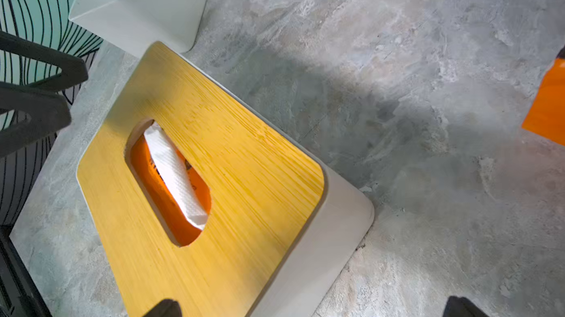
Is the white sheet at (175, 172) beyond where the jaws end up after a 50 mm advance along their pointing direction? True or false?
true
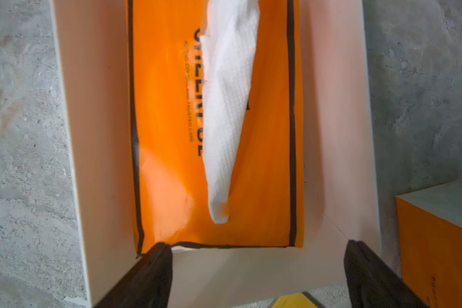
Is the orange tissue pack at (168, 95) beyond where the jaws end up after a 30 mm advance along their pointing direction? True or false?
true
